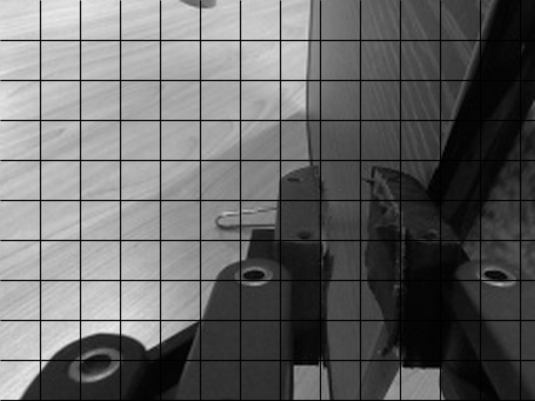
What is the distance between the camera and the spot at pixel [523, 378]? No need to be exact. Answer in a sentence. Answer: The distance from the camera to the spot at pixel [523, 378] is 5 cm.
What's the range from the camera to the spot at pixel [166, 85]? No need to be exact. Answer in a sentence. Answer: The camera is separated from the spot at pixel [166, 85] by 40 cm.
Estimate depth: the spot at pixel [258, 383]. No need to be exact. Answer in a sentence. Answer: From where the picture was taken, the spot at pixel [258, 383] is about 5 cm away.
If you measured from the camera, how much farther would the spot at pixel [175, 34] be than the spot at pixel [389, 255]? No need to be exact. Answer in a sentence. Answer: The spot at pixel [175, 34] is farther from the camera than the spot at pixel [389, 255] by 37 cm.
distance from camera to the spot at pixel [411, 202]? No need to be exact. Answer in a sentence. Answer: The spot at pixel [411, 202] lies at roughly 9 cm from the camera.
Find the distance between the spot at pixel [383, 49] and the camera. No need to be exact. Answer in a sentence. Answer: The depth of the spot at pixel [383, 49] is 16 cm.
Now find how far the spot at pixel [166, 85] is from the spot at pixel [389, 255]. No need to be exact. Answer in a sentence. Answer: The direct distance between the spot at pixel [389, 255] and the spot at pixel [166, 85] works out to 35 cm.
